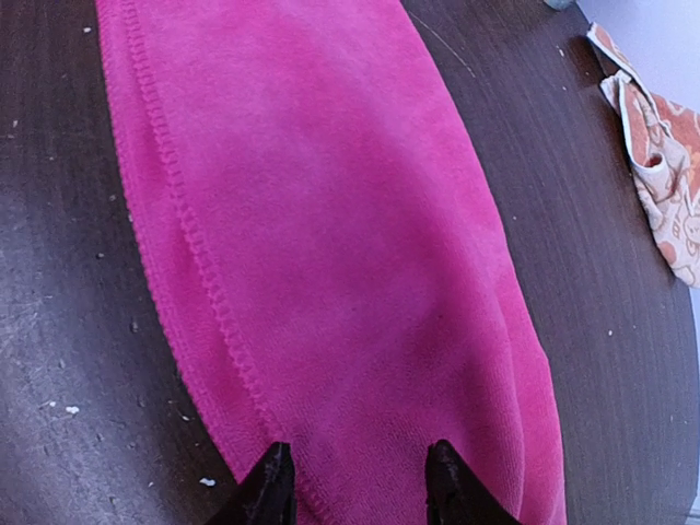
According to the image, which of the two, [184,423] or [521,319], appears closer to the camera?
[184,423]

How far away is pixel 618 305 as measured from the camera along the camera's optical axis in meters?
0.236

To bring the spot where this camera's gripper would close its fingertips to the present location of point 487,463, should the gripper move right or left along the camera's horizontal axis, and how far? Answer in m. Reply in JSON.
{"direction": "right", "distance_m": 0.054}

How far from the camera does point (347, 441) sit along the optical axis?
4.55 inches

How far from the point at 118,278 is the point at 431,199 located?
11.8cm

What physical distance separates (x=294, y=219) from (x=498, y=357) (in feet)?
0.317

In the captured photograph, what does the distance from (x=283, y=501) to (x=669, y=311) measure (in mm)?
430

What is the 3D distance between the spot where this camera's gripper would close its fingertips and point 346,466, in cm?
2.7

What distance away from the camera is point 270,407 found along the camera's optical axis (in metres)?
0.107

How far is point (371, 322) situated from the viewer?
0.424 feet

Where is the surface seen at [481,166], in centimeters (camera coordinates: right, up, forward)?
(6.0, 4.5, 16.7)

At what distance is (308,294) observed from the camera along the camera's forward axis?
12.2cm

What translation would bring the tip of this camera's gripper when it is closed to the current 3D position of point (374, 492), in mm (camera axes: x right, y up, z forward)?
(5, -28, 22)

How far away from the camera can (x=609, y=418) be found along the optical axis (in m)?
0.214

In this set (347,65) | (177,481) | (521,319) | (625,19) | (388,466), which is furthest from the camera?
(625,19)

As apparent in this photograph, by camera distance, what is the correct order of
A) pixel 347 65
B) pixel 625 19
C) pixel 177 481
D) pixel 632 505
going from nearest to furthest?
pixel 177 481 < pixel 347 65 < pixel 632 505 < pixel 625 19

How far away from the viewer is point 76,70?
100 mm

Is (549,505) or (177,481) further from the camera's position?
(549,505)

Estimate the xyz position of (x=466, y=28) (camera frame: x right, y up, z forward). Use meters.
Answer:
(0.073, 0.153, 0.205)

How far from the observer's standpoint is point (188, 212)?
108 mm

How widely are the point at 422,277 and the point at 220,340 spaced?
0.076 m

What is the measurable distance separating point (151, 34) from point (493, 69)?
0.199 metres

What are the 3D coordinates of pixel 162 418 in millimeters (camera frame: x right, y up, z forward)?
(-62, -50, 100)

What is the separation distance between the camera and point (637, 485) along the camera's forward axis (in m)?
0.237

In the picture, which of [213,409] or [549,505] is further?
[549,505]

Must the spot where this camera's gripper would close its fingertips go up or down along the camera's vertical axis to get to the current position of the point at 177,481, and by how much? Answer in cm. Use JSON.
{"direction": "down", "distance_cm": 1.8}

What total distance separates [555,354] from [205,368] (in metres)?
0.183
